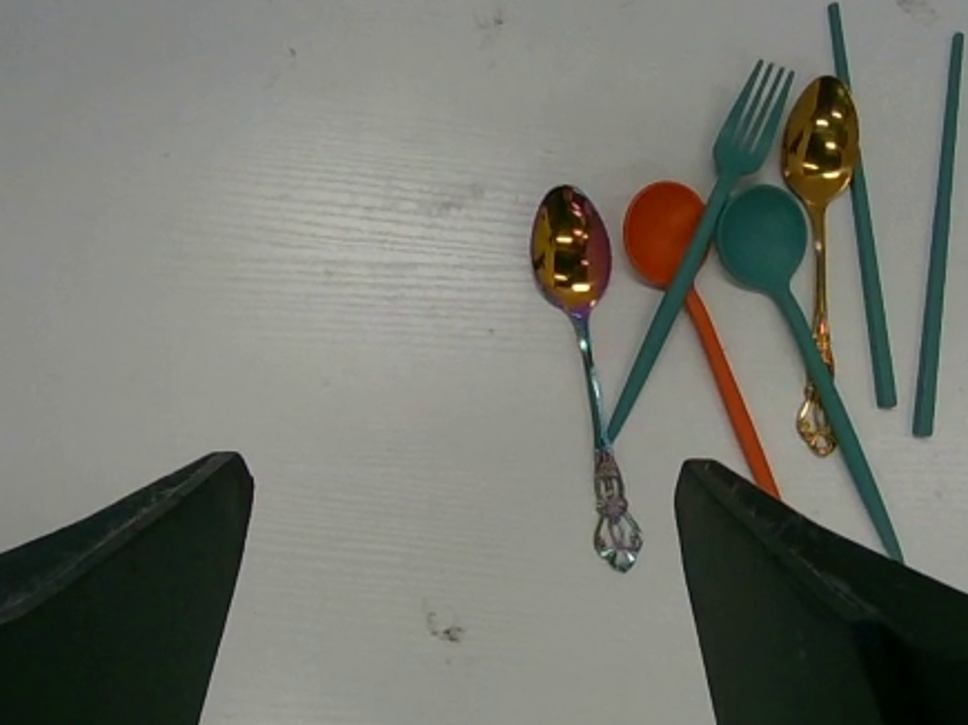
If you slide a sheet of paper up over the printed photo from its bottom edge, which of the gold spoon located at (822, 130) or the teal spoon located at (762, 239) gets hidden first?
the teal spoon
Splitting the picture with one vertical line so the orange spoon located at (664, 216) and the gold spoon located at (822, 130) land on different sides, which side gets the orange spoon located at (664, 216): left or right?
left
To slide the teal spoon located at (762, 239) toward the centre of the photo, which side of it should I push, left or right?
right
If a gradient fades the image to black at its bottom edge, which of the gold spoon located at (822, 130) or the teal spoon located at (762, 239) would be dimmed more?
the teal spoon
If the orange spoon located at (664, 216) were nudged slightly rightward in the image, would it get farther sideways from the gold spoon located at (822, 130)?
no
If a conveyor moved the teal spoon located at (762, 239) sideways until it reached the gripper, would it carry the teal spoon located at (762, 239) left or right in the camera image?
left
